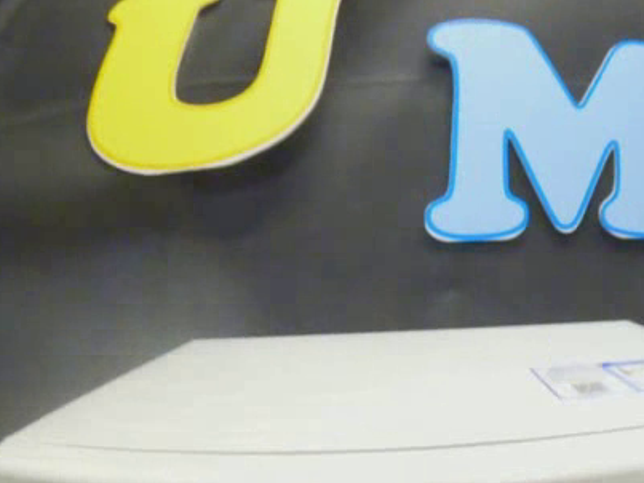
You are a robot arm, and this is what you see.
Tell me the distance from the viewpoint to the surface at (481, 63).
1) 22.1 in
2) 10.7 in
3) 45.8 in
1
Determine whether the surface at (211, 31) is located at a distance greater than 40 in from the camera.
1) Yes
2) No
2
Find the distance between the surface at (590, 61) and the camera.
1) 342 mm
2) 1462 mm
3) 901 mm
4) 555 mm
4
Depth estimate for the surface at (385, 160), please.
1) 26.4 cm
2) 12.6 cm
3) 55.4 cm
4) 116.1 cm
3
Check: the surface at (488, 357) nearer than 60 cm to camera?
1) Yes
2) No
1
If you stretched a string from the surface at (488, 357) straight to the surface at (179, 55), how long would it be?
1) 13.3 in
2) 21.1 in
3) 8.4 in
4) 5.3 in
2
